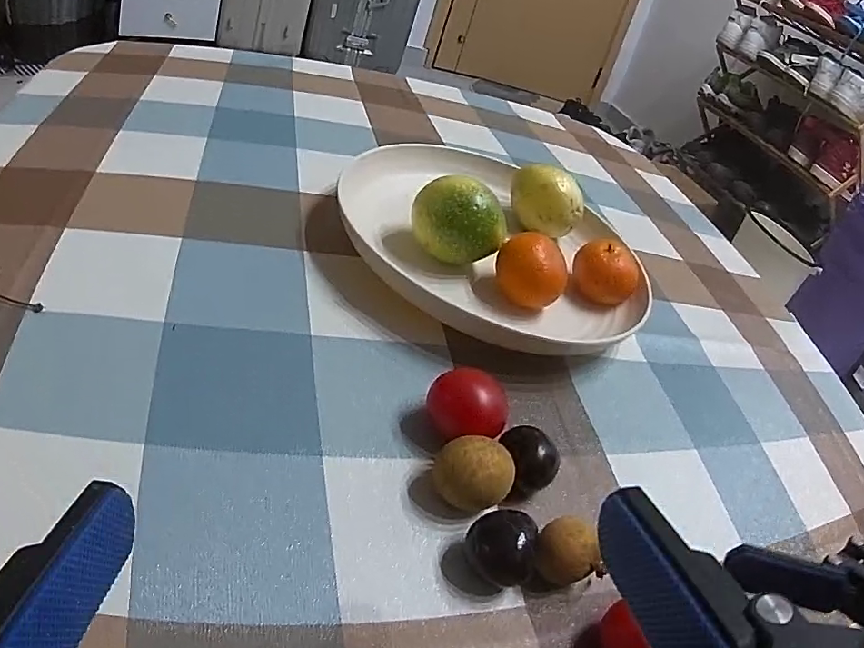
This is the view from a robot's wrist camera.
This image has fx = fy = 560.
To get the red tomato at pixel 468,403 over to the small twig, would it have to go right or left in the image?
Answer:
Left
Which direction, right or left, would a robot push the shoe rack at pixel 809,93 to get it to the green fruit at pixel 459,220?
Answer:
Left
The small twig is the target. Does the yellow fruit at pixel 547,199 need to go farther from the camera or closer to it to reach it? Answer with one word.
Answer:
Closer
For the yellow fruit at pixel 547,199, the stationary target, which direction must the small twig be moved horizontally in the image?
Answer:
Right
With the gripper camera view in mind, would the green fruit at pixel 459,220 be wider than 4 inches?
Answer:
No
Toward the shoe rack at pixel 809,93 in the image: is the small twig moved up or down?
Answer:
Up
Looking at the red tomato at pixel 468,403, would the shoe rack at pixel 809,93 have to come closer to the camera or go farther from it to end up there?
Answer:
Closer
